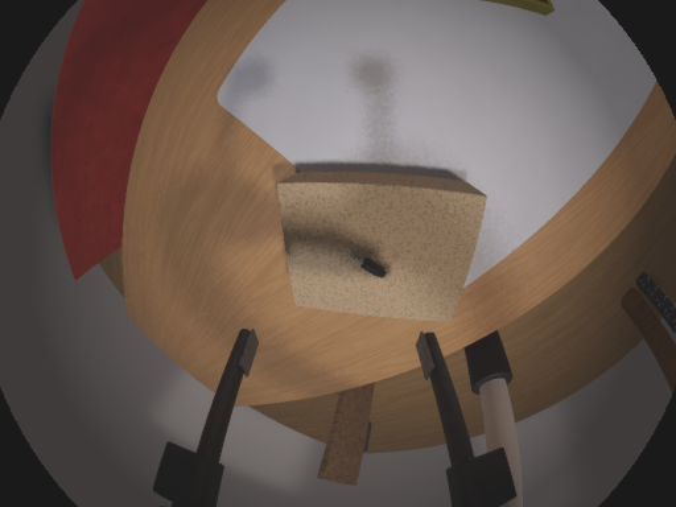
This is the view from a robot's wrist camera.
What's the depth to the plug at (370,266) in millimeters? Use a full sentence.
Measured from the camera, the plug at (370,266) is 188 mm away.
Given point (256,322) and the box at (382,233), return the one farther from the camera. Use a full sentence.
Between the box at (382,233) and point (256,322), the one that lies farther from the camera is point (256,322).
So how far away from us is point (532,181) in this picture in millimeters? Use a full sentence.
From where the picture was taken, point (532,181) is about 171 mm away.
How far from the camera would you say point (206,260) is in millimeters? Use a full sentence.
Point (206,260) lies at roughly 330 mm from the camera.
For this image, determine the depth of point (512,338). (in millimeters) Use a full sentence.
The depth at point (512,338) is 1301 mm.
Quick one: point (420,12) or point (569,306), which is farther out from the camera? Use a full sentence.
Given point (569,306) and point (420,12), the farther one from the lens is point (569,306).
